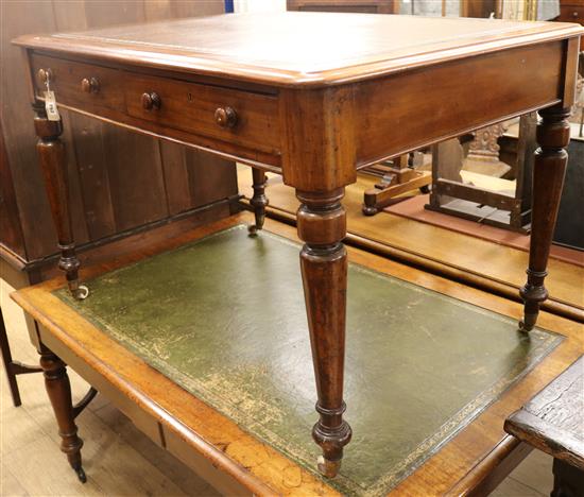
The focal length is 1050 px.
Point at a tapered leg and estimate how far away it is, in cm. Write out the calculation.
Location: (326, 315)
Edge pixels: (320, 194), (332, 475)
Apparent size = sqrt((332 - 320)^2 + (475 - 194)^2) = 281 px
Actual size ≈ 56.4 cm
Depth = focal length * actual size / apparent size = 1050 * 56.4 / 281 = 210.7 cm
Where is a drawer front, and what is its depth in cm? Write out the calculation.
Location: (205, 110)
Edge pixels: (125, 91), (276, 126)
Apparent size = sqrt((276 - 125)^2 + (126 - 91)^2) = 155 px
Actual size ≈ 33.0 cm
Depth = focal length * actual size / apparent size = 1050 * 33.0 / 155 = 223.5 cm
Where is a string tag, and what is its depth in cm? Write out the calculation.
Location: (51, 104)
Edge pixels: (47, 78), (54, 120)
Apparent size = sqrt((54 - 47)^2 + (120 - 78)^2) = 43 px
Actual size ≈ 11.3 cm
Depth = focal length * actual size / apparent size = 1050 * 11.3 / 43 = 275.9 cm
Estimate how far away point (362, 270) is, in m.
3.123
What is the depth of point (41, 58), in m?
2.804
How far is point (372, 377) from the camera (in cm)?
258.2
